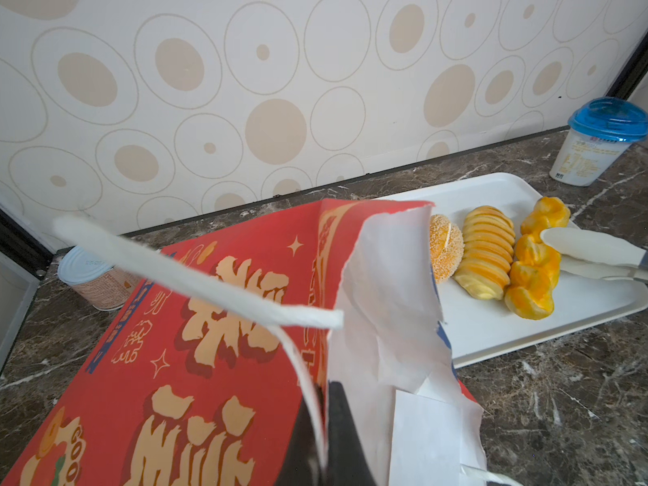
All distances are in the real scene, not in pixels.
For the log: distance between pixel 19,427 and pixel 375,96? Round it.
Approximately 62 cm

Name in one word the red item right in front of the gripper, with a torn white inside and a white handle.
Bag

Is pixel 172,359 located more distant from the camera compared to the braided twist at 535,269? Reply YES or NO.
NO

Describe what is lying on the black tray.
The tray is white; bread or pastries and tongs.

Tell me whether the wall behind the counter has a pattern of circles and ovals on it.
Yes, the wall is covered in circles and ovals.

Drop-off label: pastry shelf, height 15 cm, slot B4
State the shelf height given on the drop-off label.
The shelf height on the label is 15 cm.

